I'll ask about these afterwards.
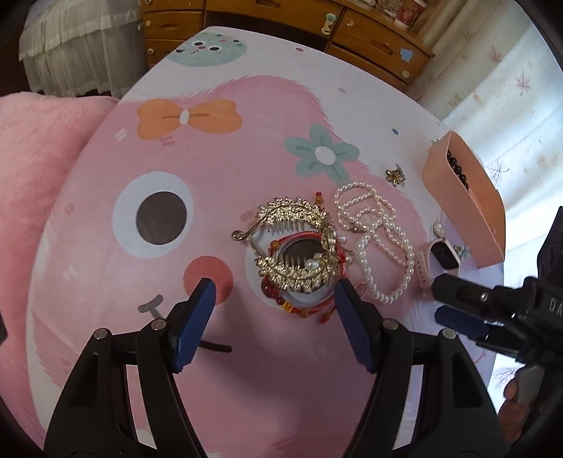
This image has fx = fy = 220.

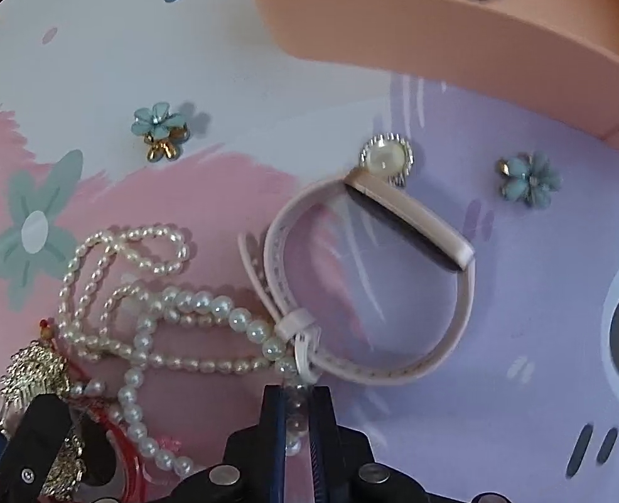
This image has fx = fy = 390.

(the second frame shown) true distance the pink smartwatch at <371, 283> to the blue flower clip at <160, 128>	10 cm.
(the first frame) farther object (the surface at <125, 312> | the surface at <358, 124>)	The surface at <358, 124>.
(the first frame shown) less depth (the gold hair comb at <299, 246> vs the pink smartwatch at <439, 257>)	The gold hair comb.
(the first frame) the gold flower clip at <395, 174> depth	21 cm.
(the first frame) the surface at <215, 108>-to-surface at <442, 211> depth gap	3 cm.
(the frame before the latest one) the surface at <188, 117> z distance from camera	18 cm.
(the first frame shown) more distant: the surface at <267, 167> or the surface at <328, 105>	The surface at <328, 105>.
